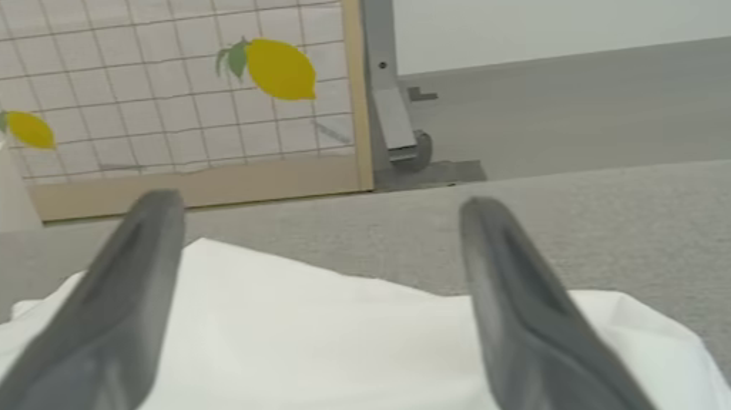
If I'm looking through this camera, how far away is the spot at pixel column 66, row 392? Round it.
0.07 metres

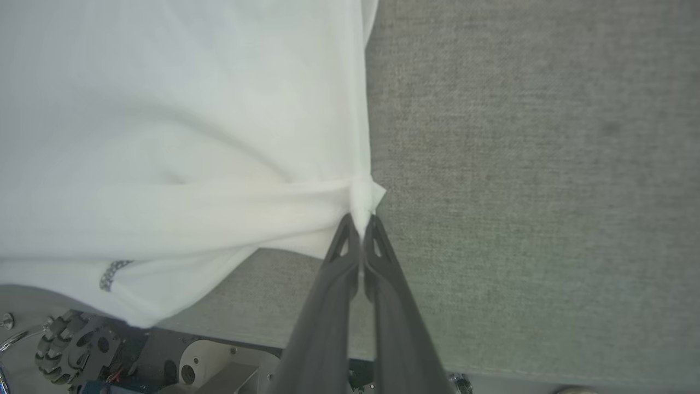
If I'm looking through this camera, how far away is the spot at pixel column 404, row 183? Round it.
0.10 metres

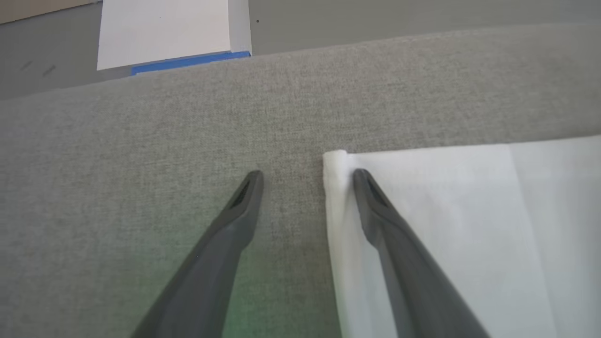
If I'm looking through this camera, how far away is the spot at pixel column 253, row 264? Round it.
0.09 metres

